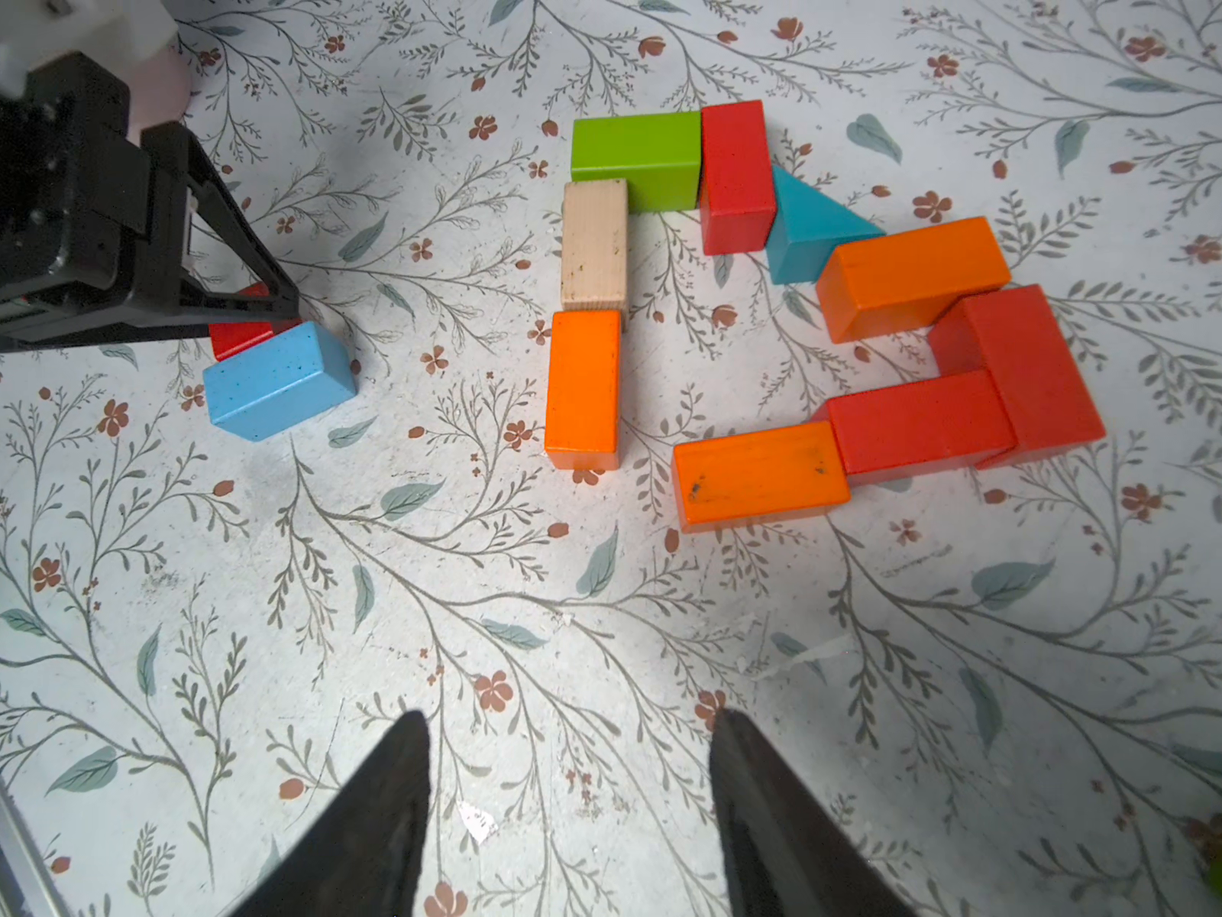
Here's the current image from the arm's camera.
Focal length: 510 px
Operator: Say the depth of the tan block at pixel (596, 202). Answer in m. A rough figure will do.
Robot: about 0.24 m
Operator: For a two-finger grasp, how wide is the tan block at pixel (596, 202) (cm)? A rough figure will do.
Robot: about 3 cm
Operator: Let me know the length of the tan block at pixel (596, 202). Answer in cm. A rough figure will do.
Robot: about 6 cm
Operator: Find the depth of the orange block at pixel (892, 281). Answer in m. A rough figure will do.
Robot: about 0.21 m
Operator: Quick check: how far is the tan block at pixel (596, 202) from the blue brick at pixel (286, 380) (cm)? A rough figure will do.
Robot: about 16 cm
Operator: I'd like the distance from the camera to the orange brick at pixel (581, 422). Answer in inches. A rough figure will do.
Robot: about 8 in
